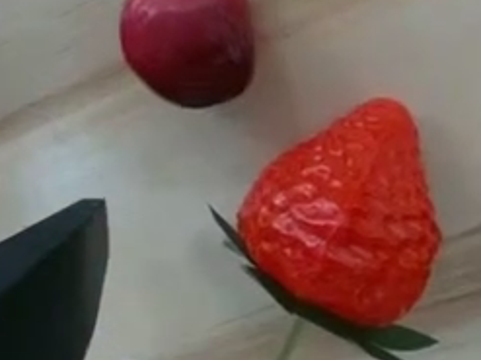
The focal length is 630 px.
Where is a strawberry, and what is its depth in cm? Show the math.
Location: (345, 215)
Edge pixels: (294, 312), (432, 198)
Apparent size = √((432 − 294)² + (312 − 198)²) = 179 px
Real size ≈ 2.7 cm
Distance = focal length × real size / apparent size = 630 × 2.7 / 179 = 9.5 cm
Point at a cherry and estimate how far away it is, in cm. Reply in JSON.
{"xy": [187, 34], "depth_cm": 9.1}
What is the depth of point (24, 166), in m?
0.12
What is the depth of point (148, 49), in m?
0.09
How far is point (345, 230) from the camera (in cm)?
8.9
